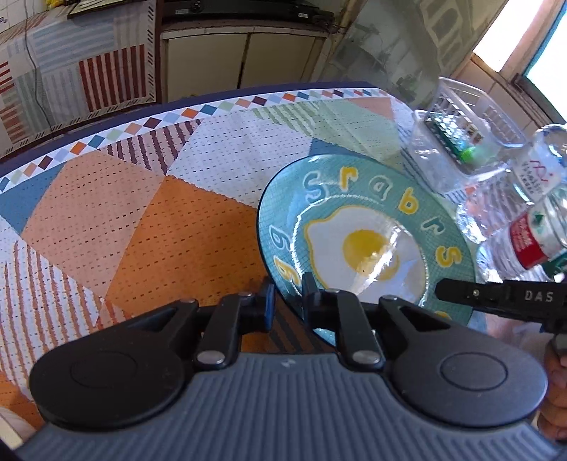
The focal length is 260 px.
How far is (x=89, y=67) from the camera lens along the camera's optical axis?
60.1 centimetres

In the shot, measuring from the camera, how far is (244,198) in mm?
230

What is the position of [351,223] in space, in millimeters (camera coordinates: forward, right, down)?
(219, 55, 4)

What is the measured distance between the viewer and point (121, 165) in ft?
0.71

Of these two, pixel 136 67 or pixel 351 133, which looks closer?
pixel 351 133

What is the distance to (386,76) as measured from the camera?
735mm

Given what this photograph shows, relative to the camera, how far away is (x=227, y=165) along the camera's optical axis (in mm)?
244

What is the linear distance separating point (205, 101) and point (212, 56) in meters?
0.78

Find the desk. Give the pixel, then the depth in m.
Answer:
(149, 213), 0.199 m

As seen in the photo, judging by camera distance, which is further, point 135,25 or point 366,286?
point 135,25

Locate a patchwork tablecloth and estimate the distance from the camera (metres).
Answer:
[213, 156], 0.245 metres

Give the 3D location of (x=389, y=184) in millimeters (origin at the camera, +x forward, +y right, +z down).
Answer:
(235, 97, -32)

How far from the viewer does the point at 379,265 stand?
0.676 feet

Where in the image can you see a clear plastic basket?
[457, 142]

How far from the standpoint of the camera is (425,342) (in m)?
0.06

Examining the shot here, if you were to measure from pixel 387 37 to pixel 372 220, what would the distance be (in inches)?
30.22

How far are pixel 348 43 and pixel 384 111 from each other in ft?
2.05

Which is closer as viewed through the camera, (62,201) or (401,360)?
(401,360)

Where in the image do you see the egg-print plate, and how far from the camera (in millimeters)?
(361, 241), 214 millimeters

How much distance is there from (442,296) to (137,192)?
0.27m

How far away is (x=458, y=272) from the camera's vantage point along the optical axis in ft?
0.63
